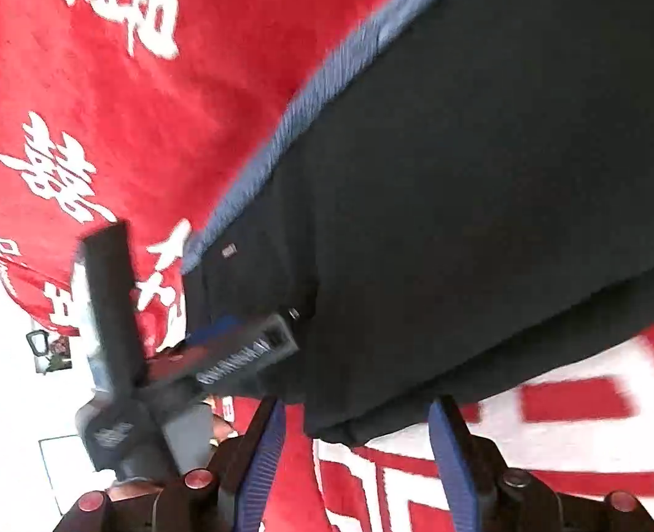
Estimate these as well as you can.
<question>Camera distance of pixel <360, 282>? Reply in plain English.</question>
<answer>It's roughly 18.6 cm from the lens.</answer>
<question>Camera distance of pixel <492, 77>? Reply in plain English.</question>
<answer>12.2 cm or so.</answer>
<question>Please report the distance between the lens and pixel <566, 489>. Reply in plain English.</question>
<answer>I'd say 8.9 cm.</answer>
<question>If I drew a straight line from pixel <202, 26> to pixel <360, 282>, how long would it be? Reply in plain English.</question>
<answer>roughly 21.2 cm</answer>
<question>Does the camera see pixel <51, 468> from a shorter distance than pixel <202, 26>? Yes or no?</question>
<answer>No.</answer>
